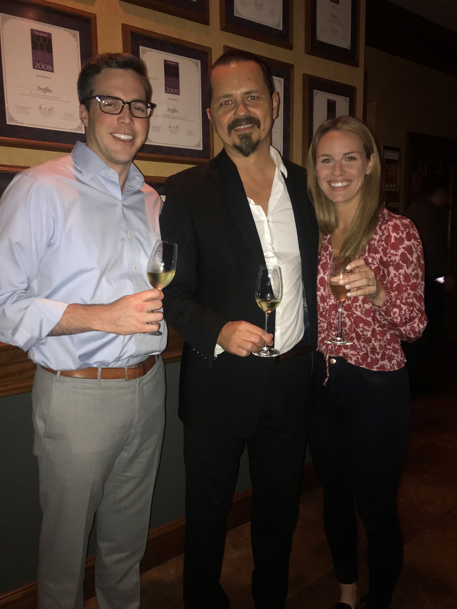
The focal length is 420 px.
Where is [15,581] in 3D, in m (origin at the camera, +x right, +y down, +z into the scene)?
(-0.94, 1.23, 1.88)

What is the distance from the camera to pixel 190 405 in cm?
172

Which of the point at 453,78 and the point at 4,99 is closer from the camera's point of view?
the point at 4,99

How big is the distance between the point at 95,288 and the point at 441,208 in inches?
155

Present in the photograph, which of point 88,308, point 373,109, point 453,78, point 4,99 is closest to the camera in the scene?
point 88,308

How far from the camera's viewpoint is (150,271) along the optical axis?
4.75 feet

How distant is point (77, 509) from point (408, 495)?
7.49 ft

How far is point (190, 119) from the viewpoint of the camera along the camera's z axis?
218 cm

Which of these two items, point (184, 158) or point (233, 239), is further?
point (184, 158)

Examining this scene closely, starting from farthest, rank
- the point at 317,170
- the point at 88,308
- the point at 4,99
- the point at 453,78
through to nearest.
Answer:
the point at 453,78
the point at 317,170
the point at 4,99
the point at 88,308

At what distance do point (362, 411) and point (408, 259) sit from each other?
64cm

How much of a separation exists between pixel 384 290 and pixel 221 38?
1.60 meters

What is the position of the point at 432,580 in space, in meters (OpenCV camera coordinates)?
(1.03, 1.40, 2.15)

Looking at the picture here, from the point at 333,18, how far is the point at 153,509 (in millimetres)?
3124

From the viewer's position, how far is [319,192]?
1.97m

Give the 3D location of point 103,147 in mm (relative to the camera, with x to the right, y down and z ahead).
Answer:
(-470, -591, 1596)

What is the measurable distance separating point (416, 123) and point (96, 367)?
516cm

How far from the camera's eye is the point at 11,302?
1361 mm

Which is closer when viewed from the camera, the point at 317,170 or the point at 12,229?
the point at 12,229

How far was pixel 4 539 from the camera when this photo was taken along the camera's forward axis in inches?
71.7

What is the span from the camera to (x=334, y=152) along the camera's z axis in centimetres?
187

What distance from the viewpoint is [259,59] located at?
6.17 ft

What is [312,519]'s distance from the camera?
2.64m
